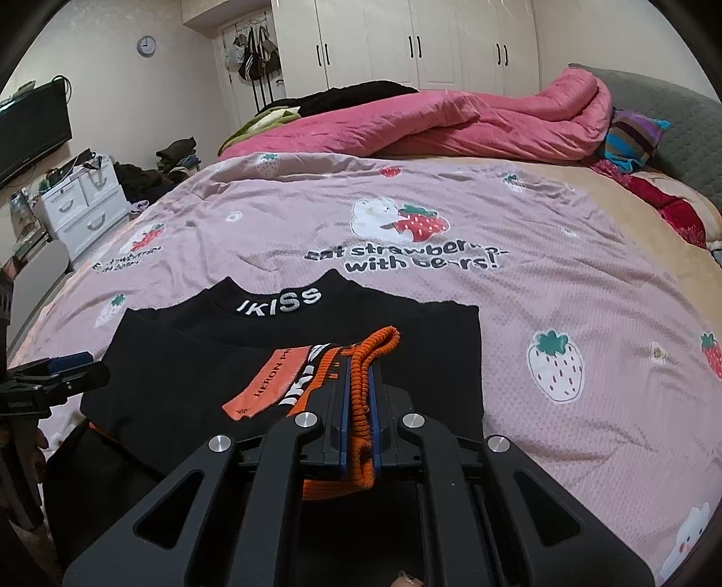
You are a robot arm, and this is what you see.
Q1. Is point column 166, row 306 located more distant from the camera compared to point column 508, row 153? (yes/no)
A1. no

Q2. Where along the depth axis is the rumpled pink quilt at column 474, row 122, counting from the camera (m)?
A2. 0.731m

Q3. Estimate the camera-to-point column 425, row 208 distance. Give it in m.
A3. 0.423m

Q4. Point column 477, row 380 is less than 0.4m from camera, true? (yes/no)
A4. yes

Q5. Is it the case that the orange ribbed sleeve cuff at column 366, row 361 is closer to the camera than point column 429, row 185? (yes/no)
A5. yes

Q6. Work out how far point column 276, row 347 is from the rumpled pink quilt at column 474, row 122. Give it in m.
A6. 0.921m

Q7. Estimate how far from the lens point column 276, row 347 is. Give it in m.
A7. 0.232m

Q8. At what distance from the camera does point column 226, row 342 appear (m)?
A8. 0.242m

